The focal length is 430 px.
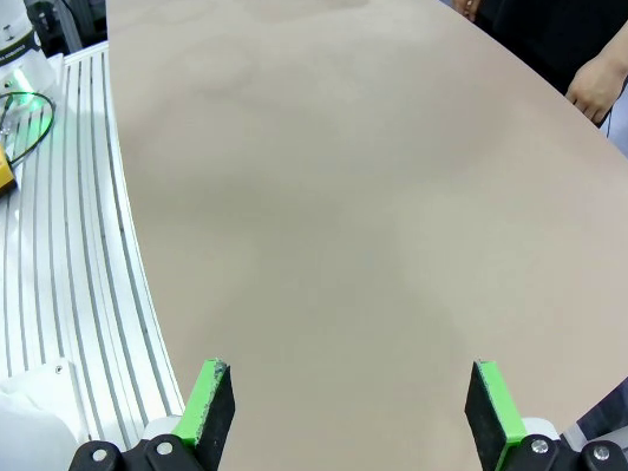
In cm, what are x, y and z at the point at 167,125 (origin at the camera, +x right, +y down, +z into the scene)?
(-17.5, -13.1, 47.6)

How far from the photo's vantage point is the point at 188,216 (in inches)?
15.58

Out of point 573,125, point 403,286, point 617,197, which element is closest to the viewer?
point 403,286

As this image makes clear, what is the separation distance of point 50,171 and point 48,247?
174 mm

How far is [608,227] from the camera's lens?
392 millimetres

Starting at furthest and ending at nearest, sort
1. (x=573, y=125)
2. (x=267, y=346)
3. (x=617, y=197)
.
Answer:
(x=573, y=125), (x=617, y=197), (x=267, y=346)

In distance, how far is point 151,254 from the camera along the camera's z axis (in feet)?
1.216

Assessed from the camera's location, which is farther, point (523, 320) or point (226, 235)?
point (226, 235)

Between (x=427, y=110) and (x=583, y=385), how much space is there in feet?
1.162

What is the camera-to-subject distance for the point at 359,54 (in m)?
0.567

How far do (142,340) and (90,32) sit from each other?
2231 millimetres

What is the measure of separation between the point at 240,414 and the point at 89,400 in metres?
0.259

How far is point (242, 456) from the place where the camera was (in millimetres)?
270

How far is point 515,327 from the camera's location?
12.86 inches

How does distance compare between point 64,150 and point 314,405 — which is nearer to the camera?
point 314,405

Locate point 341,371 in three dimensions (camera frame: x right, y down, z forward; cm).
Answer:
(2.0, 10.2, 30.9)

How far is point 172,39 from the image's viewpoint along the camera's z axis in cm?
60.6

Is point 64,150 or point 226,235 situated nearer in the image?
point 226,235

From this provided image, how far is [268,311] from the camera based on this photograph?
0.338m

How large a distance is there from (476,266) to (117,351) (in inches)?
16.24

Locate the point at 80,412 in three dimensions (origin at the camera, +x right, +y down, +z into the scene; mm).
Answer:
(-272, 198, 410)

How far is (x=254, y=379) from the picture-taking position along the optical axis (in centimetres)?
30.5

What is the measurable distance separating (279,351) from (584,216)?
351 mm
